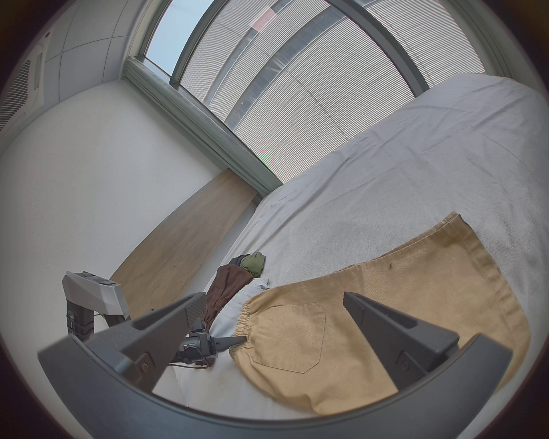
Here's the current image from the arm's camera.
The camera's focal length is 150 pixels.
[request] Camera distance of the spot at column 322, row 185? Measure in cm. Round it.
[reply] Depth: 64 cm.
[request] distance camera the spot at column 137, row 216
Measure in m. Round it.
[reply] Depth: 0.78 m.
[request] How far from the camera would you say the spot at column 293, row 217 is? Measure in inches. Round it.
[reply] Approximately 25 in.
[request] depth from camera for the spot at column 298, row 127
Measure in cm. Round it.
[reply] The depth is 104 cm.
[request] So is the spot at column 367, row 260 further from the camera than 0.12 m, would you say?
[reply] yes
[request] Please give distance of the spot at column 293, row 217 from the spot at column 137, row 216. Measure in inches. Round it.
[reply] They're about 39 in apart.
